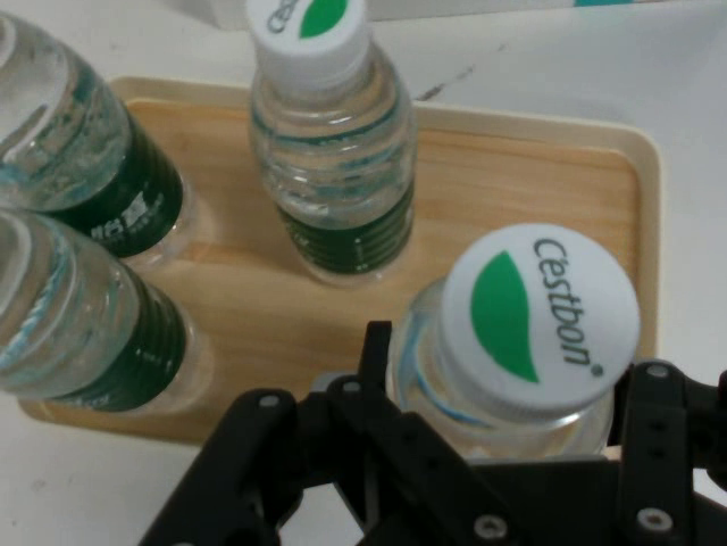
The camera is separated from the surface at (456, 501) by 97 mm.
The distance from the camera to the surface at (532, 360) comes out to 130 mm.
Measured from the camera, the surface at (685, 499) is 98 mm away.
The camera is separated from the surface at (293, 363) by 342 mm.
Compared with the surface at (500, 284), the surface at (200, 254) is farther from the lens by 224 mm.
